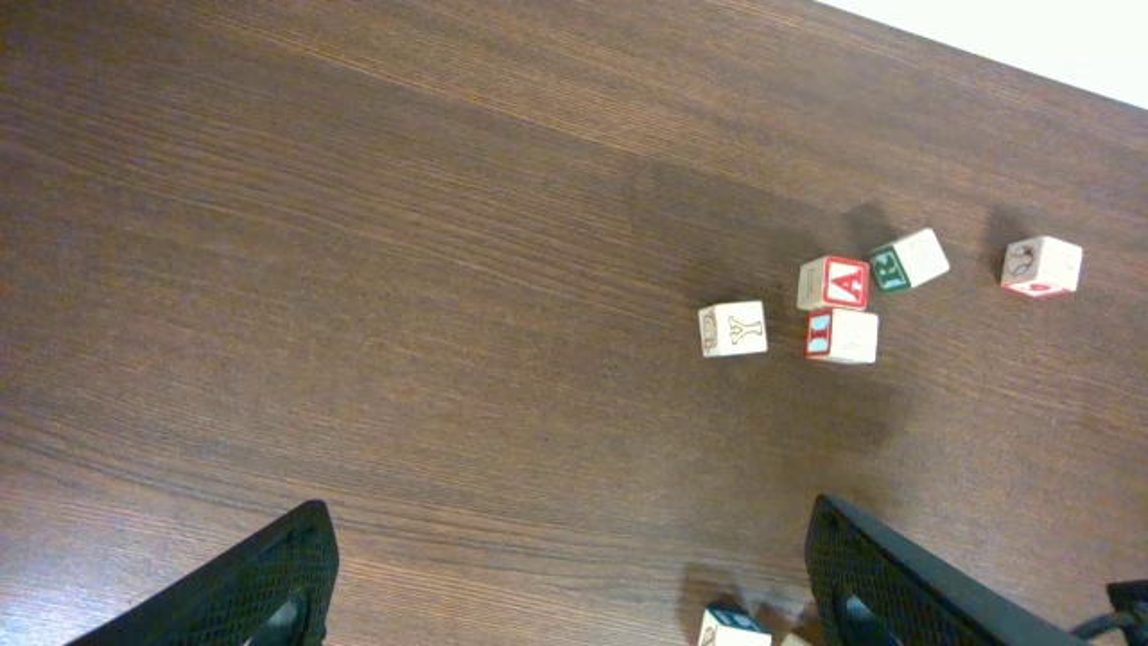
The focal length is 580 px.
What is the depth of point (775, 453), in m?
0.374
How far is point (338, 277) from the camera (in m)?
0.347
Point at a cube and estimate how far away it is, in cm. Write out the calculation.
Location: (910, 261)
Endpoints: (897, 239), (918, 286)
Size in the image = sqrt((918 - 897)^2 + (286 - 239)^2) = 51 px
Actual size: about 3.3 cm
Depth = focal length * actual size / size in the image = 580 * 3.3 / 51 = 37.5 cm
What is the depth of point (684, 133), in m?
0.388
